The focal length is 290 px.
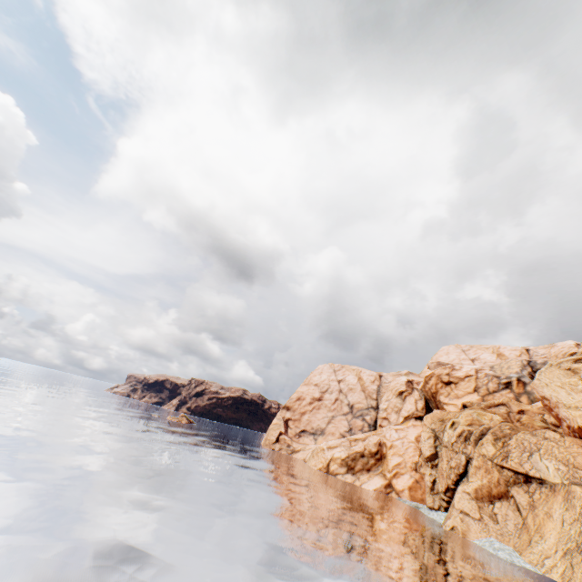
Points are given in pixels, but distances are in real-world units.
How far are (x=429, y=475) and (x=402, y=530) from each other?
15.9 metres

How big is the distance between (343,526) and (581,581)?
63.1 feet

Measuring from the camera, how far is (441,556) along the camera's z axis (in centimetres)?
2409

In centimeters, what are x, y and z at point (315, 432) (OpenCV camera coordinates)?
(658, 3863, 7950)

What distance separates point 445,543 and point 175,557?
26.9m

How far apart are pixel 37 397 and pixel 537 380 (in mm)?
91799

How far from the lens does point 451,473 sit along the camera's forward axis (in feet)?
127

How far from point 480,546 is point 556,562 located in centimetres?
604

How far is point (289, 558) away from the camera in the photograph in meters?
17.0

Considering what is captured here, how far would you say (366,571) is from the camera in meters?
17.9

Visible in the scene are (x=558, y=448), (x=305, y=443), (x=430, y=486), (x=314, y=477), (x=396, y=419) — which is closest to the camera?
(x=558, y=448)

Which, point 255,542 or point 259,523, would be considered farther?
point 259,523

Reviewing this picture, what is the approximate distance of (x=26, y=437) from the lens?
29031 mm

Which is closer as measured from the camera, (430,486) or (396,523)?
(396,523)

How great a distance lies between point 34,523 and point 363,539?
22.3 m

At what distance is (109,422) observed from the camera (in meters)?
51.5

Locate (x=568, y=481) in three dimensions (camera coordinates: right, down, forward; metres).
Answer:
(30.48, 20.90, 31.92)

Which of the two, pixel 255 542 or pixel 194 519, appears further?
pixel 194 519

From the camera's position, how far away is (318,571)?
16.4m

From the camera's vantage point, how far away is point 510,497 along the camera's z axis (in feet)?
111

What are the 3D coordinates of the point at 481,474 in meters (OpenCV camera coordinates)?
(23.45, 22.55, 35.81)

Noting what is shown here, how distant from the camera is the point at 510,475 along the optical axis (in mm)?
35094

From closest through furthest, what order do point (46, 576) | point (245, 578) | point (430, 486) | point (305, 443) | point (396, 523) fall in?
1. point (46, 576)
2. point (245, 578)
3. point (396, 523)
4. point (430, 486)
5. point (305, 443)
